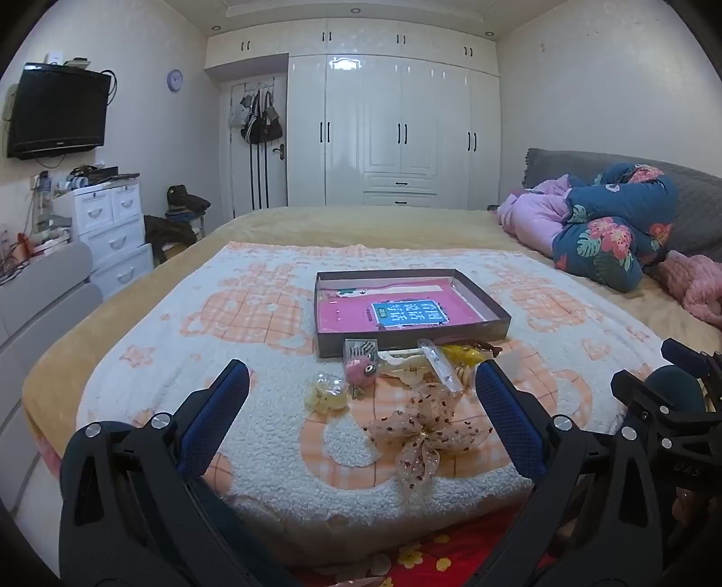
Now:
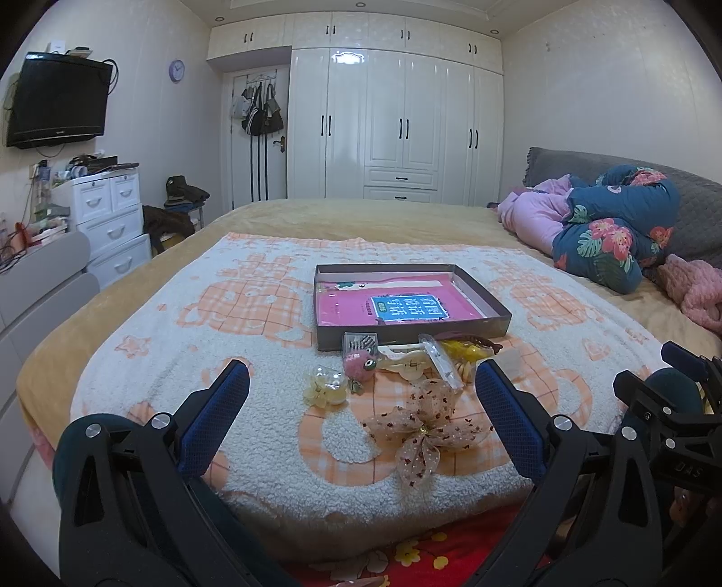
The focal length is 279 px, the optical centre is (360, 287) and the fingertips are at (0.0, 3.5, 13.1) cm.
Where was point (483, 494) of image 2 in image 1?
[484, 495]
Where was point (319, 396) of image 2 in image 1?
[321, 402]
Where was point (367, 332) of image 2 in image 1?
[368, 338]
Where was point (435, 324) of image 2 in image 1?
[435, 329]
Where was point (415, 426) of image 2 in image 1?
[415, 429]
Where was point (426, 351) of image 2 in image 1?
[425, 356]
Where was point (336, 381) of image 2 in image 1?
[337, 387]
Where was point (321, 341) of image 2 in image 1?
[323, 348]
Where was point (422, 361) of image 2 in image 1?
[421, 365]
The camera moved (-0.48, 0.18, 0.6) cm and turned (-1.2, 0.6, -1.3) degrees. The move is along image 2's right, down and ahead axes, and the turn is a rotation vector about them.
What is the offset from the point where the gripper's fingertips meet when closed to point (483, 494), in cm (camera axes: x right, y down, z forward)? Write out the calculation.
In image 1: (484, 495)
Lens distortion: too large to triangulate
Depth: about 18.9 cm
Right of the camera: about 11.6 cm
Down from the camera: about 19.5 cm
Offset = (right, down, depth) - fingertips = (11.6, 19.5, 18.9) - (0.0, 3.5, 13.1) = (11.6, 16.0, 5.8) cm
Would the fingertips close on that exact spot? no
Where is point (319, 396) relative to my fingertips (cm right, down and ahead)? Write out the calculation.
In image 1: (321, 402)
Lens distortion: small
Corrected for the turn = (321, 402) rotated by (1.2, -0.6, 1.3) degrees = (316, 394)
Parallax in x = 316 - 319 = -3 px, too small to triangulate
Depth: about 27.4 cm
Right of the camera: about -4.3 cm
Down from the camera: about 11.4 cm
Offset = (right, down, depth) - fingertips = (-4.3, 11.4, 27.4) - (0.0, 3.5, 13.1) = (-4.3, 7.9, 14.3) cm
Would the fingertips close on that exact spot? no
